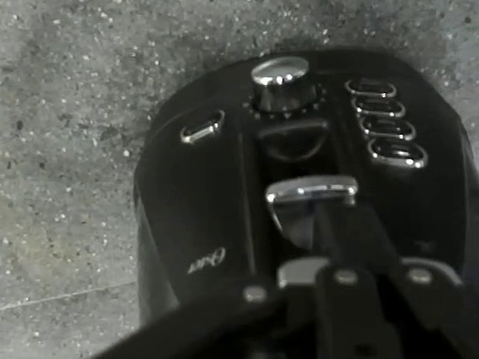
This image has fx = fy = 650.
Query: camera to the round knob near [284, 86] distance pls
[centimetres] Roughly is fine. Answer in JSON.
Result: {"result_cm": 25}
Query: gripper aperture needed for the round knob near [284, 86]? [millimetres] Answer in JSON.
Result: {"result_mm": 22}
